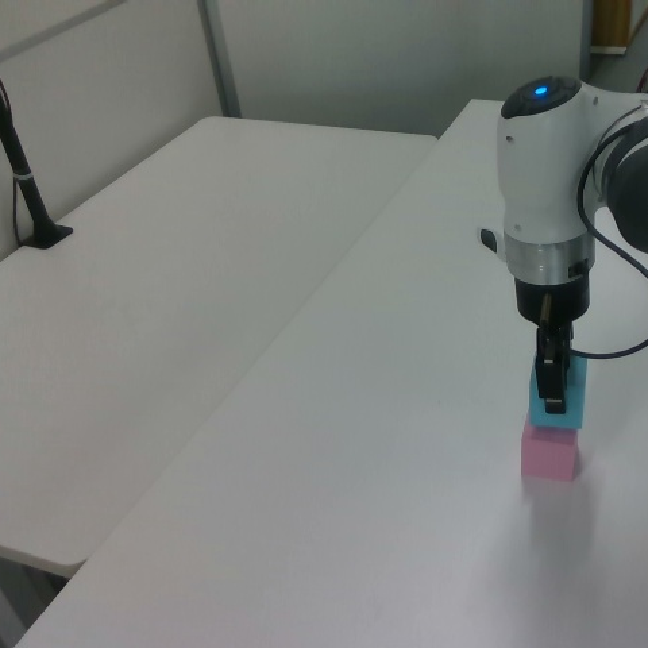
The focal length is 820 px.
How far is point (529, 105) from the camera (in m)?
0.699
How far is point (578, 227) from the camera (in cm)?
75.6
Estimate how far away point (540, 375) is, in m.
0.829
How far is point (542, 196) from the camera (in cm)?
72.8
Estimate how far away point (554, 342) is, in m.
0.835
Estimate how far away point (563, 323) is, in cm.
82.1
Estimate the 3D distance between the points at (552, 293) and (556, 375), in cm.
8.5
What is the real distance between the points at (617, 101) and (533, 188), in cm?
10.4
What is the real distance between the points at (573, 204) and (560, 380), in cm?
18.6
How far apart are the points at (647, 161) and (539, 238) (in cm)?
13.0
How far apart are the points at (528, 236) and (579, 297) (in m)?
0.094
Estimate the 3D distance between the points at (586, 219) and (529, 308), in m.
0.111
